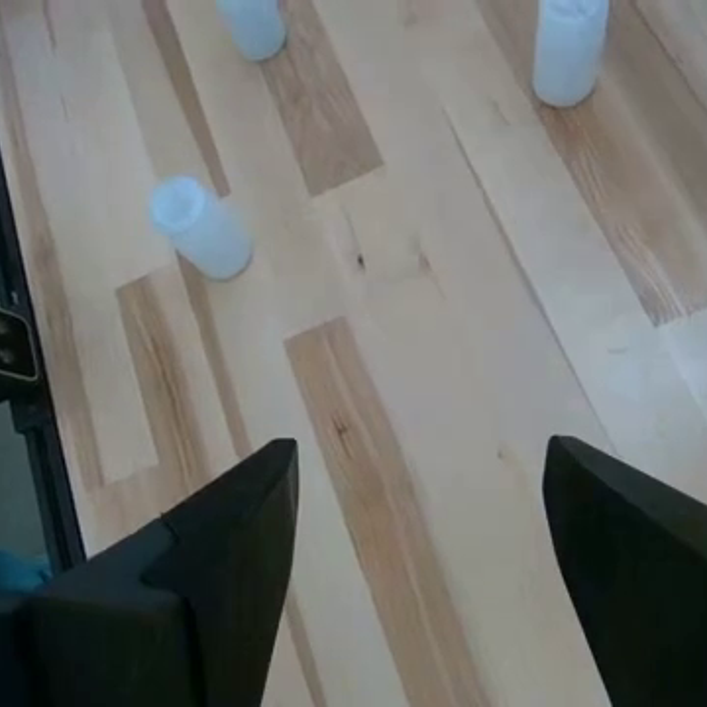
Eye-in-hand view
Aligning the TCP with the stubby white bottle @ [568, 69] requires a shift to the right.
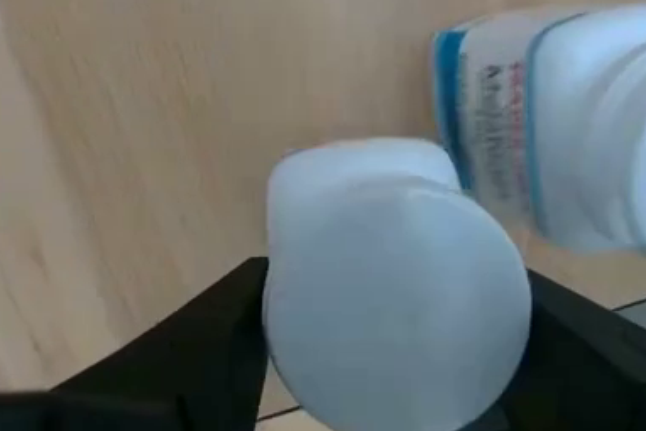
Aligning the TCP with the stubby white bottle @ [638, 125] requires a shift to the right.
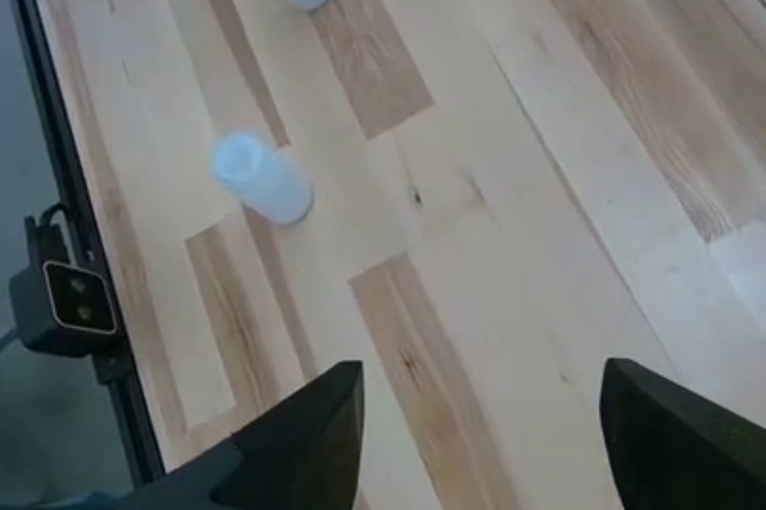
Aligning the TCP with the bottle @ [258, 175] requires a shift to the left.
